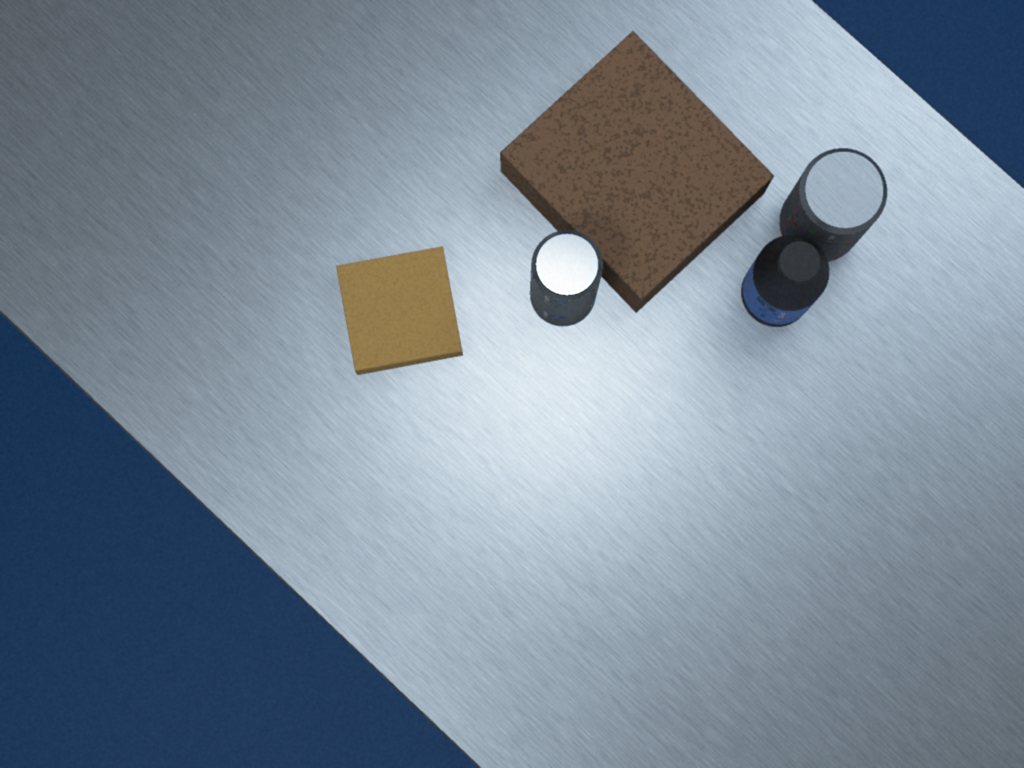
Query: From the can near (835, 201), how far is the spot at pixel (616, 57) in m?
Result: 0.21 meters
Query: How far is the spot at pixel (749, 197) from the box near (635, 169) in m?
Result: 0.09 meters
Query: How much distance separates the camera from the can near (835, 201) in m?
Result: 1.49 meters
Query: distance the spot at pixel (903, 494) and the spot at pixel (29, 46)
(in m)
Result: 0.79 meters
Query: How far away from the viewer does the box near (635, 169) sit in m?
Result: 1.55 meters
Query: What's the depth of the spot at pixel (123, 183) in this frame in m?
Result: 1.61 meters
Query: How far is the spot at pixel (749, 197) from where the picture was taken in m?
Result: 1.54 meters
